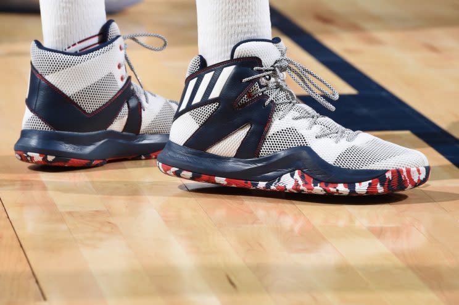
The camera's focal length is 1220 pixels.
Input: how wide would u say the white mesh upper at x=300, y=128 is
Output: 0.12 m.
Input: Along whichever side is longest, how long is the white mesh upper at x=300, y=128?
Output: 0.30 m.
